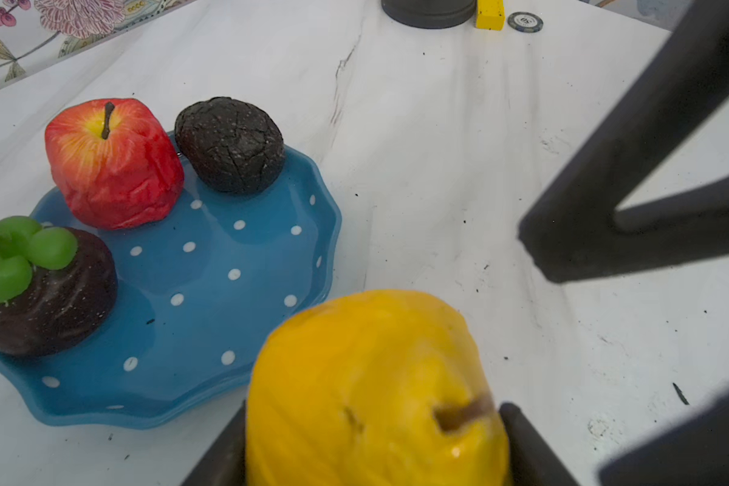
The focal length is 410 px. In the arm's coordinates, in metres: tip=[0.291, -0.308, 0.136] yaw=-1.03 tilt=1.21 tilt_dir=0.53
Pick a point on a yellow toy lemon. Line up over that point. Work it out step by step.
Yellow toy lemon: pixel (373, 427)
Where the gripper would land: (381, 427)
Error right in the picture ~ -0.002 m
Error up in the picture ~ -0.009 m
Picture right, in the arm's axes = (cos(yaw), sin(yaw)) = (cos(-1.03), sin(-1.03)) = (0.515, -0.857)
Picture up, in the arm's axes = (-sin(yaw), cos(yaw)) = (0.857, 0.515)
Move = error right * picture right + error up * picture up = -0.002 * (0.515, -0.857) + (-0.009) * (0.857, 0.515) = (-0.009, -0.003) m
Goal = tip + move = (0.291, -0.308) + (-0.009, -0.003) = (0.282, -0.311) m
Distance to move = sqrt((-0.009)**2 + (-0.003)**2) = 0.009 m
Already lined up (within 0.02 m)? 0.009 < 0.02, so yes
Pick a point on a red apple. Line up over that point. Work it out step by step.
Red apple: pixel (112, 164)
Where the gripper would land: (381, 427)
Error right in the picture ~ -0.144 m
Error up in the picture ~ 0.135 m
Picture right, in the arm's axes = (cos(yaw), sin(yaw)) = (cos(-1.03), sin(-1.03)) = (0.515, -0.857)
Picture up, in the arm's axes = (-sin(yaw), cos(yaw)) = (0.857, 0.515)
Move = error right * picture right + error up * picture up = -0.144 * (0.515, -0.857) + 0.135 * (0.857, 0.515) = (0.042, 0.193) m
Goal = tip + move = (0.291, -0.308) + (0.042, 0.193) = (0.333, -0.115) m
Distance to move = sqrt(0.042**2 + 0.193**2) = 0.198 m
Already lined up (within 0.02 m)? 0.198 >= 0.02, so no
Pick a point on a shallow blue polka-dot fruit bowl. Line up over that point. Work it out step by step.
Shallow blue polka-dot fruit bowl: pixel (206, 284)
Where the gripper would land: (381, 427)
Error right in the picture ~ -0.101 m
Error up in the picture ~ 0.102 m
Picture right, in the arm's axes = (cos(yaw), sin(yaw)) = (cos(-1.03), sin(-1.03)) = (0.515, -0.857)
Picture up, in the arm's axes = (-sin(yaw), cos(yaw)) = (0.857, 0.515)
Move = error right * picture right + error up * picture up = -0.101 * (0.515, -0.857) + 0.102 * (0.857, 0.515) = (0.035, 0.139) m
Goal = tip + move = (0.291, -0.308) + (0.035, 0.139) = (0.326, -0.169) m
Distance to move = sqrt(0.035**2 + 0.139**2) = 0.143 m
Already lined up (within 0.02 m)? 0.143 >= 0.02, so no
